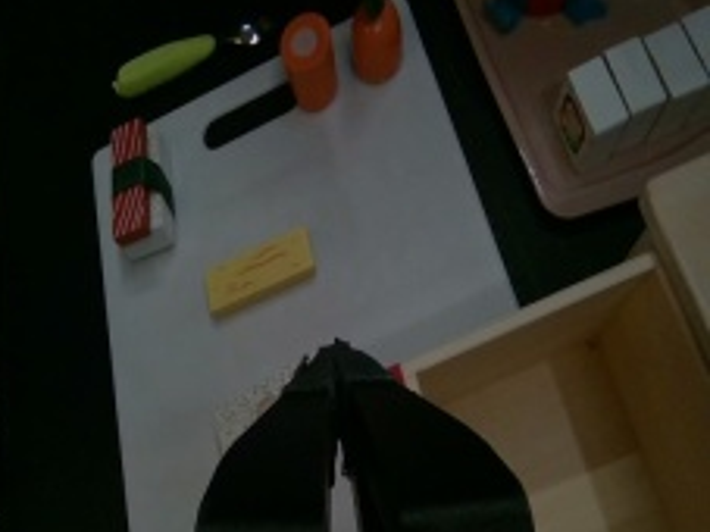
The yellow block: how long?
77 mm

Report the point-to-point distance between the white mat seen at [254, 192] and the yellow block seen at [264, 273].
61 mm

